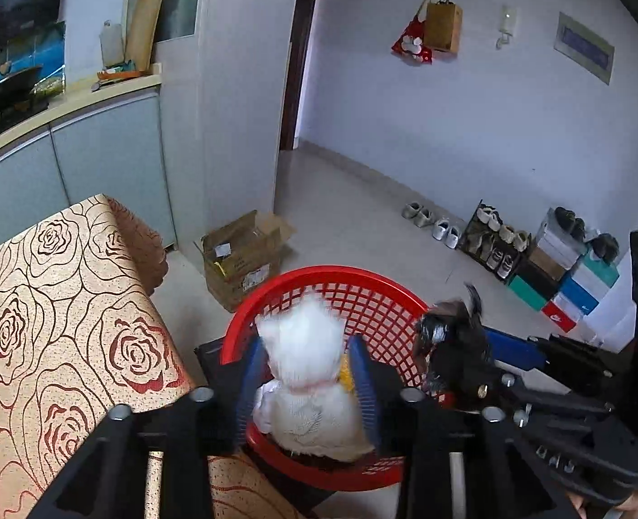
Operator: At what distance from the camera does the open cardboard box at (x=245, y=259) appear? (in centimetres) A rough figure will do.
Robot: 91 centimetres
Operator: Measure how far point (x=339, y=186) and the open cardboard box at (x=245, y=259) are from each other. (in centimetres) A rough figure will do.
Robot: 113 centimetres
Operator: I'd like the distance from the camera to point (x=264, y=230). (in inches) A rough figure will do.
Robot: 40 inches
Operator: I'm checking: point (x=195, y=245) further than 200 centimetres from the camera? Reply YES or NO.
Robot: NO
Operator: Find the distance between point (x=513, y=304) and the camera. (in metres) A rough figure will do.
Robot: 1.30 metres
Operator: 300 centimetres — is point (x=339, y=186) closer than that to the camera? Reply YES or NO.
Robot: YES
